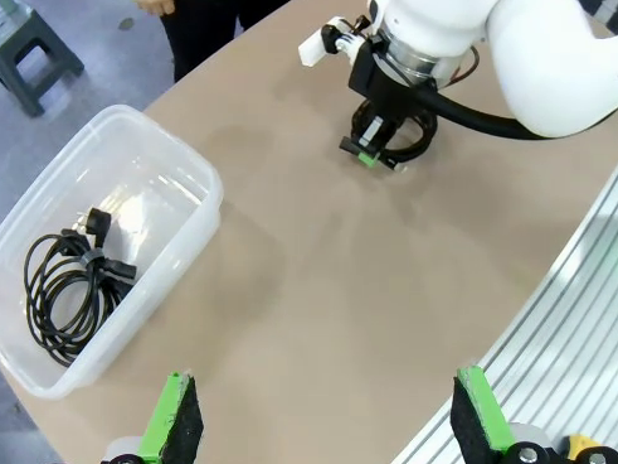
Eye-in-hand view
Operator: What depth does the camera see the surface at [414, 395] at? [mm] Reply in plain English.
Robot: The camera depth at the surface at [414, 395] is 518 millimeters.
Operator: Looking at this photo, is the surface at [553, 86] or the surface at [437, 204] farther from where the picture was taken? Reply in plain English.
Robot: Measured from the camera, the farther of the surface at [553, 86] and the surface at [437, 204] is the surface at [437, 204].
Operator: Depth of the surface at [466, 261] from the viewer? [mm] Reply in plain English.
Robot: The camera is separated from the surface at [466, 261] by 573 millimeters.
